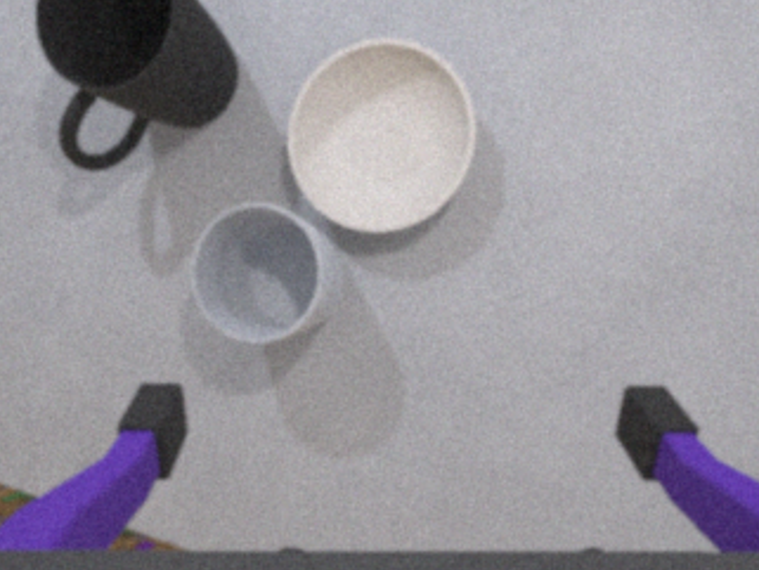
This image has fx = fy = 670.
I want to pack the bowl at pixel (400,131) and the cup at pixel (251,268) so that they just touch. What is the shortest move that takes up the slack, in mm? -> 10
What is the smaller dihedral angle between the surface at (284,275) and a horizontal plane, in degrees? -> 0
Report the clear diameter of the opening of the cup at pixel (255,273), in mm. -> 69
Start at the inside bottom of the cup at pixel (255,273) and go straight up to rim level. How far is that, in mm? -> 68
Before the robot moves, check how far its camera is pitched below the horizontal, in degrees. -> 80
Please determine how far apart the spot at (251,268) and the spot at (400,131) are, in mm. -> 125
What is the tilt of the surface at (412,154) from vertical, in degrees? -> 90
